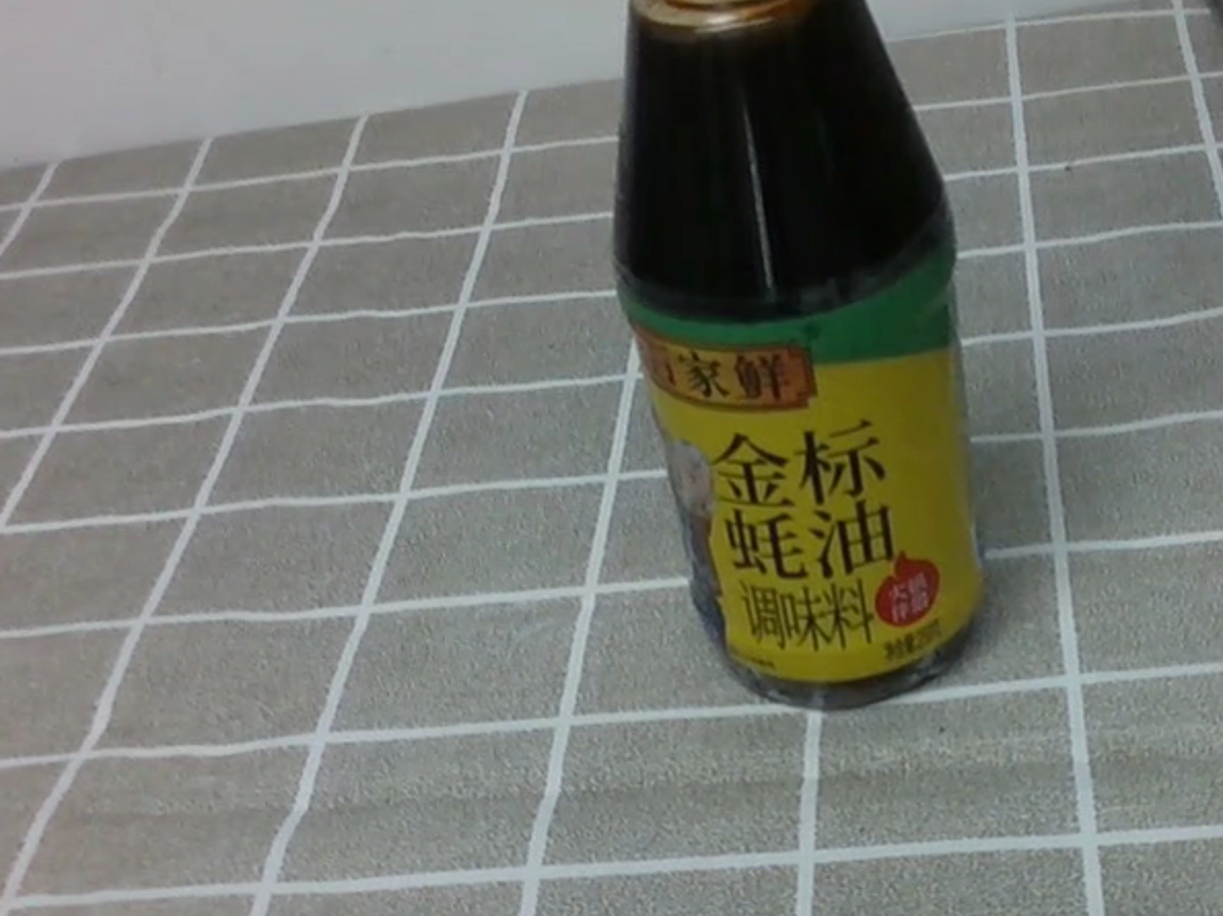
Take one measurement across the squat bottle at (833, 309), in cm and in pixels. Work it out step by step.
Physical span ≈ 5.3 cm
Edge pixels: (631, 327), (951, 299)
Span in pixels = √((951 - 631)² + (327 - 299)²) = 321 px
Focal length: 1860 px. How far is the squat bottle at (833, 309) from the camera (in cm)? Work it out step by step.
Distance = focal length · physical span / span in pixels = 1860 · 5.3 / 321 = 30.7 cm
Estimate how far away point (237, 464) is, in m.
0.432
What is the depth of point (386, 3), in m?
0.538
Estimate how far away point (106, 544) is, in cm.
41.5
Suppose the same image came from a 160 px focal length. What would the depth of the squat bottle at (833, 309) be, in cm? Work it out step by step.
Distance = focal length · physical span / span in pixels = 160 · 5.3 / 321 = 2.6 cm
